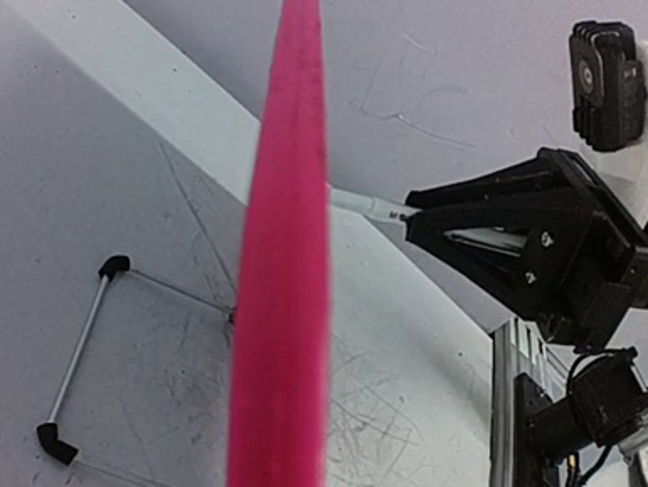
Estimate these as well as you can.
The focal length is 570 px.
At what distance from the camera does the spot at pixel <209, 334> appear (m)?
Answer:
The camera sees the spot at pixel <209, 334> at a depth of 0.402 meters.
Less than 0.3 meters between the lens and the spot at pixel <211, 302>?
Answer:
no
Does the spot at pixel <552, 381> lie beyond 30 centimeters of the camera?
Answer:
yes
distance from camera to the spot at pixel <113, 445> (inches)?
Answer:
The spot at pixel <113, 445> lies at roughly 11.7 inches from the camera.
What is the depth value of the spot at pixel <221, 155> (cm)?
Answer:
From where the picture was taken, the spot at pixel <221, 155> is about 56.2 centimeters away.
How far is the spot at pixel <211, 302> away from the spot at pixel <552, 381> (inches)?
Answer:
A straight line from the spot at pixel <211, 302> to the spot at pixel <552, 381> would be 20.3 inches long.
